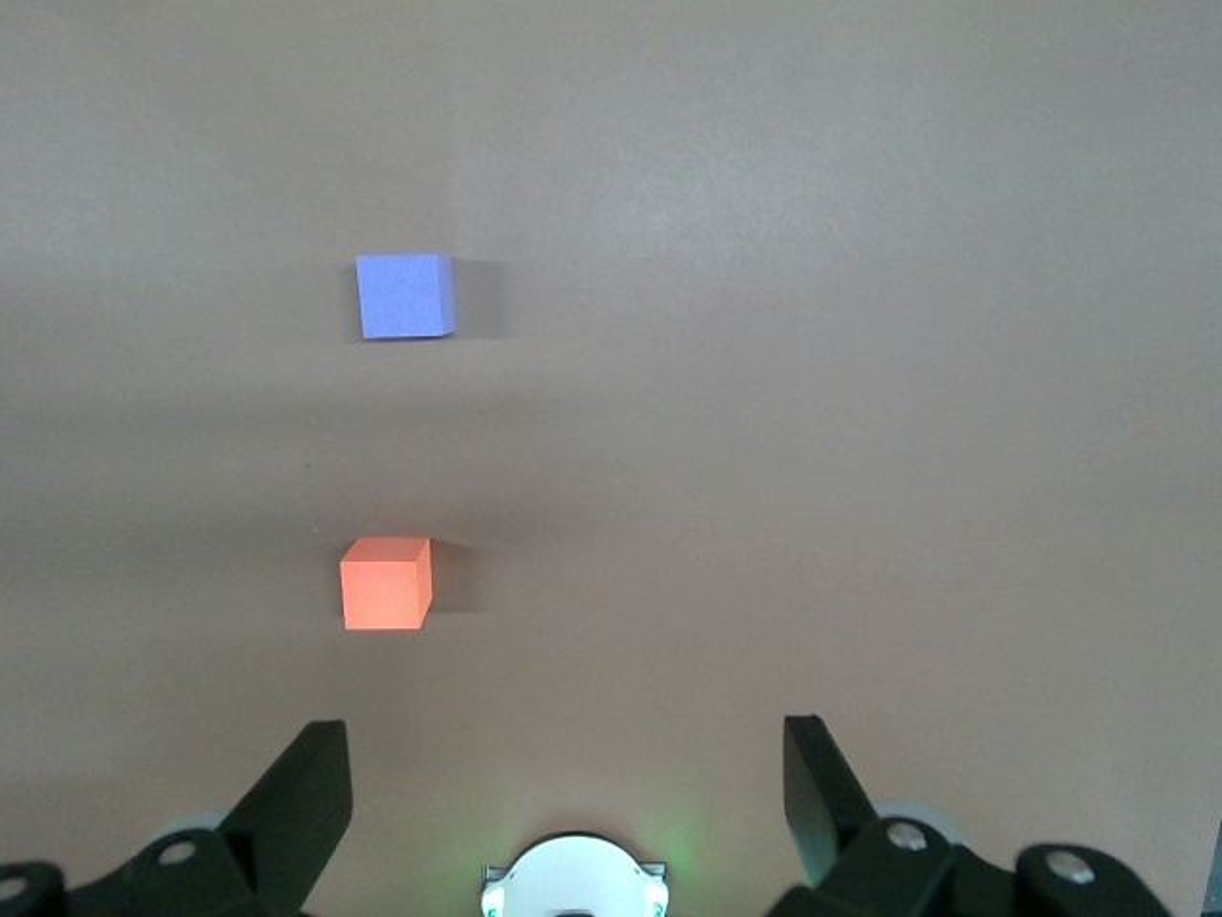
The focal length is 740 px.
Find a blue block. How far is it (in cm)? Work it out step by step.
Location: (405, 287)
Endpoints: (406, 255), (406, 337)
Size in the image = 337 - 255 = 82 px
Actual size ~ 6.0 cm
Depth = focal length * actual size / size in the image = 740 * 6.0 / 82 = 54.1 cm
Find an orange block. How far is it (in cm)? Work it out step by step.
Location: (384, 572)
Endpoints: (386, 537), (386, 629)
Size in the image = 629 - 537 = 92 px
Actual size ~ 7.8 cm
Depth = focal length * actual size / size in the image = 740 * 7.8 / 92 = 62.7 cm
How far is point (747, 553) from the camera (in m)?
0.667
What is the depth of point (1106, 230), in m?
0.609
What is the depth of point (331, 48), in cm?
55.6
